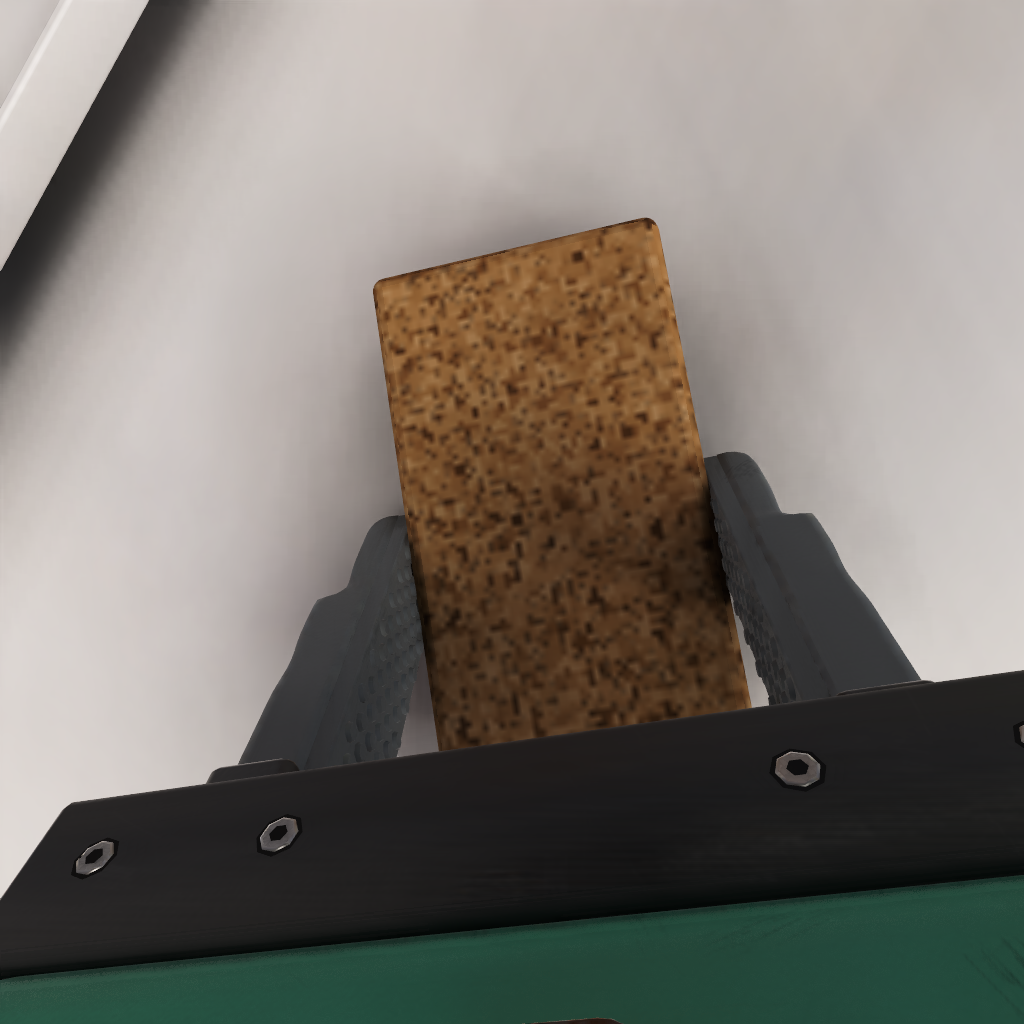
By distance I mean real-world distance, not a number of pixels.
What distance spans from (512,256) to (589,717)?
94 millimetres

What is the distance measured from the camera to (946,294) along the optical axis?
0.567 ft

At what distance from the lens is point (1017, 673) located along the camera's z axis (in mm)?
71

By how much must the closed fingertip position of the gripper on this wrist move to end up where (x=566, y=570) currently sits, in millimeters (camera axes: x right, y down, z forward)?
(0, 9, -18)

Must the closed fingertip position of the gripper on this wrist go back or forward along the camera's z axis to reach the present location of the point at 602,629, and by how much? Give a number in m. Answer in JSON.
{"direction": "back", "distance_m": 0.020}

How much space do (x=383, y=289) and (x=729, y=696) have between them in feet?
0.355

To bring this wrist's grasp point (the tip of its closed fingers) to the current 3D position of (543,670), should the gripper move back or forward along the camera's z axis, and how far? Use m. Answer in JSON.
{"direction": "back", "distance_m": 0.019}

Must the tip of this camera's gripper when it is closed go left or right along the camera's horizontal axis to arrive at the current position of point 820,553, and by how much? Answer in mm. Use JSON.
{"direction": "right", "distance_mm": 37}

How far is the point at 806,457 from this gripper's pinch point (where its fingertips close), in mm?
61

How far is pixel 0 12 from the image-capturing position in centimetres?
18.3

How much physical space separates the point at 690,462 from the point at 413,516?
0.057m

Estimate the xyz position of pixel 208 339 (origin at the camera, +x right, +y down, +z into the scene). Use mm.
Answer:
(-83, -47, 204)

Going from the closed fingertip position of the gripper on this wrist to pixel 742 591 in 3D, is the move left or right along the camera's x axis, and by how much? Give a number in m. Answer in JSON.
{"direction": "right", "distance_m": 0.028}

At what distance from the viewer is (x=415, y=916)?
63 millimetres

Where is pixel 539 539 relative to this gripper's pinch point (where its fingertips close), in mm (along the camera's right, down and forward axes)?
(-5, 3, -16)

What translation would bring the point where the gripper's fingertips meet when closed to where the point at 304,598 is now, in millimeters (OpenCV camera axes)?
(-64, 20, 28)

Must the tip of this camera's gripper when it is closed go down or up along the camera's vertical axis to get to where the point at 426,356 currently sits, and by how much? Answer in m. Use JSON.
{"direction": "up", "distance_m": 0.035}

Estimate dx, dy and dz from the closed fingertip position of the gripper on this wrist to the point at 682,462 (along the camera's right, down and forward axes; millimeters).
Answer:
(22, -12, -19)

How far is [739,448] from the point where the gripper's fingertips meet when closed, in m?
0.049

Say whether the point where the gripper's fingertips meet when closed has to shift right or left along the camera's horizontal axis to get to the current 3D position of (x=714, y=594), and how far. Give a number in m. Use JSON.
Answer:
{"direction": "right", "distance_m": 0.028}
